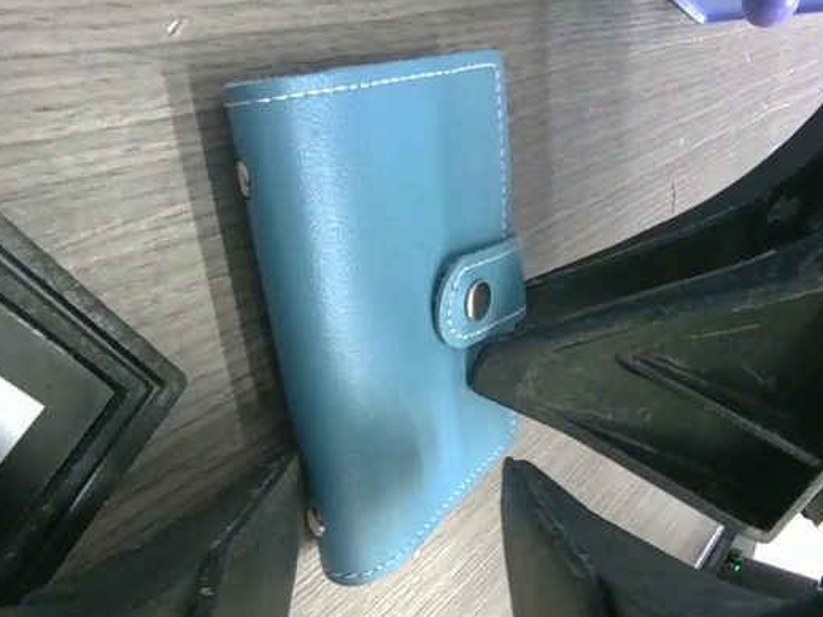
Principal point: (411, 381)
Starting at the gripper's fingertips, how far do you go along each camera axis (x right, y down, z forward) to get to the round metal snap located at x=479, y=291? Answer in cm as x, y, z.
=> (1.9, -3.9, 1.0)
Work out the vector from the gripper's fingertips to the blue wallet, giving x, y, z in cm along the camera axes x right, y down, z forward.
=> (-0.4, -6.1, -2.4)
